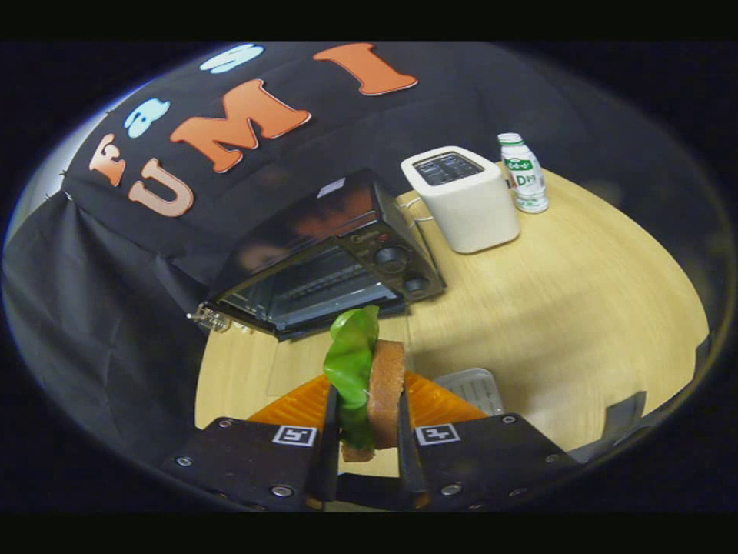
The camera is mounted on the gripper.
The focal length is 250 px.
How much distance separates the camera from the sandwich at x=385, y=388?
Roughly 11.0 cm.
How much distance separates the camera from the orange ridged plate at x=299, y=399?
Roughly 10.3 cm.
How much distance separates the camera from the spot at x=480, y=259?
Roughly 31.8 cm.
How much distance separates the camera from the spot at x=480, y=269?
Roughly 31.0 cm.
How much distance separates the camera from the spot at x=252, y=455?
Roughly 5.3 cm.
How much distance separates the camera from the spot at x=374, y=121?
Roughly 44.1 cm.
